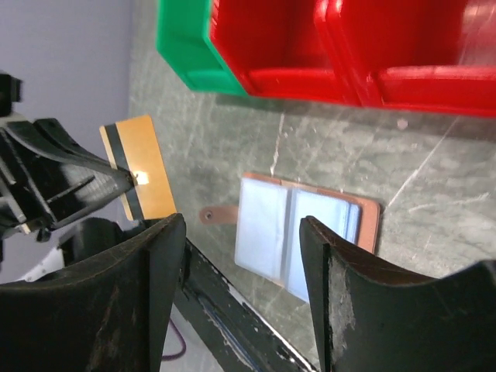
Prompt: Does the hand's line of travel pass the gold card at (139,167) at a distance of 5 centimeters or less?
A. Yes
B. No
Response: B. No

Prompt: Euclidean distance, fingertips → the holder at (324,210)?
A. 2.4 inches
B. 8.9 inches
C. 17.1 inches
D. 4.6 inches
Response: D. 4.6 inches

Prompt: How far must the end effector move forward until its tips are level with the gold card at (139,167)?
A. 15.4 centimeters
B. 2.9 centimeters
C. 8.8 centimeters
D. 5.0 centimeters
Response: C. 8.8 centimeters

